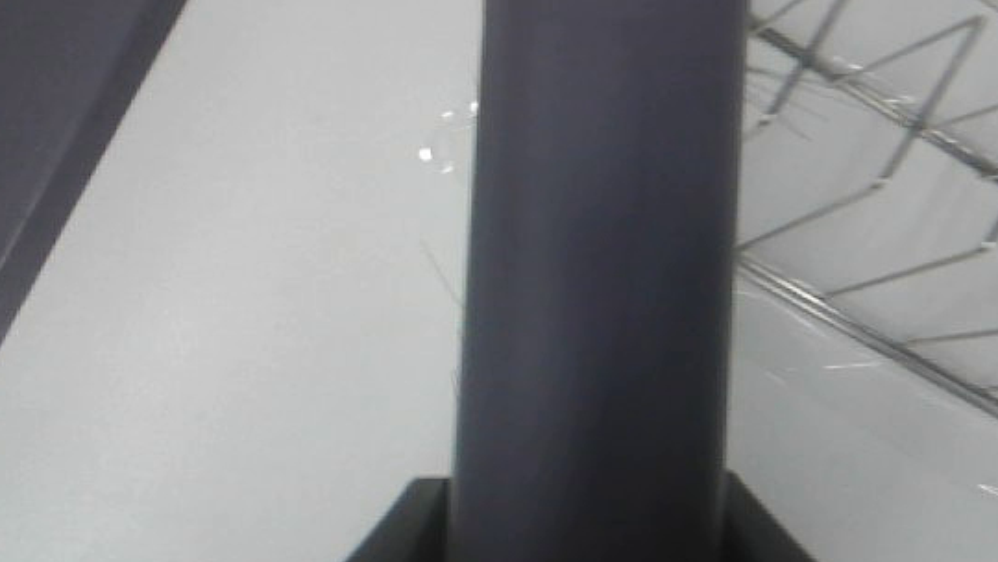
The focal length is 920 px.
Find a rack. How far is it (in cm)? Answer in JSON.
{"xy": [956, 171], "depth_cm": 34.8}
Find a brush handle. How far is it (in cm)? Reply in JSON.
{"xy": [596, 246], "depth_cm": 8.6}
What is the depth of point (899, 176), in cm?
34.5
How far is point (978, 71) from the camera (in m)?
0.350
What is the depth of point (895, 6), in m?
0.346
